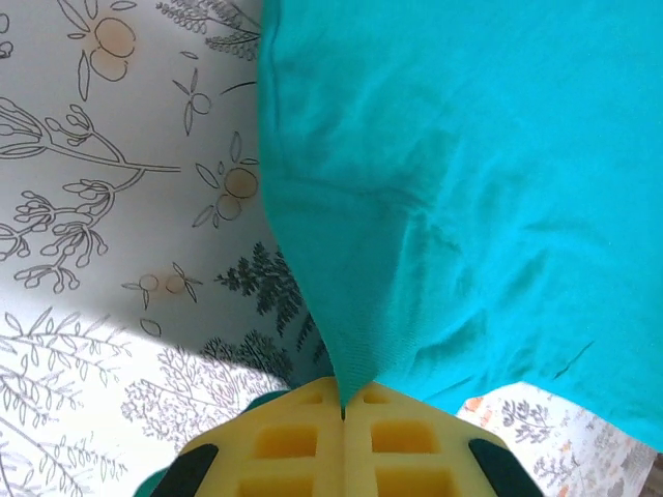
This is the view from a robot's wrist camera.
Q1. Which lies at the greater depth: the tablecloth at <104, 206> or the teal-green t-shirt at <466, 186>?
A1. the teal-green t-shirt

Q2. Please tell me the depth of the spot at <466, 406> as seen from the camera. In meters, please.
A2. approximately 0.271 meters

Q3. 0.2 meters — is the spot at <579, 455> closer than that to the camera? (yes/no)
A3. no

